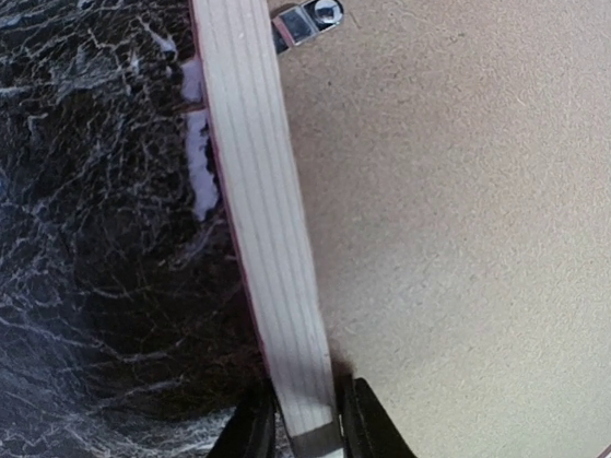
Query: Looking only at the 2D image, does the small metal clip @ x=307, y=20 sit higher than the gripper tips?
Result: Yes.
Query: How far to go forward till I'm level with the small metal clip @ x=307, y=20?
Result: Still 26 millimeters.
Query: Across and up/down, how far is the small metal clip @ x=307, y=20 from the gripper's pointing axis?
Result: Shift 1 millimeter left and 92 millimeters up.
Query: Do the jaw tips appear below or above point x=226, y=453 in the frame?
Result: In the frame, the jaw tips are above point x=226, y=453.
